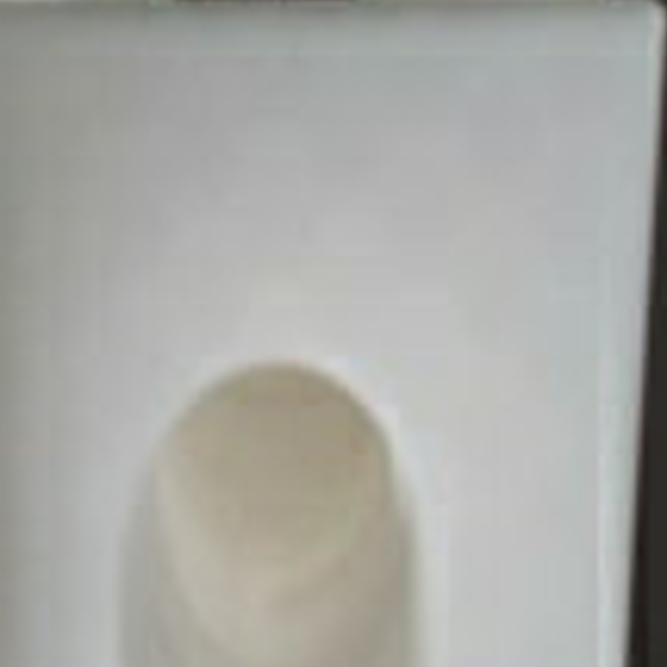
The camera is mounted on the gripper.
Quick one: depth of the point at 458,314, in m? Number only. 0.08
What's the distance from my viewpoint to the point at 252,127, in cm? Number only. 7
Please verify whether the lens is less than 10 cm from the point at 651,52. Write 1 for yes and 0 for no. 1
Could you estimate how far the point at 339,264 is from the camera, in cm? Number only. 8
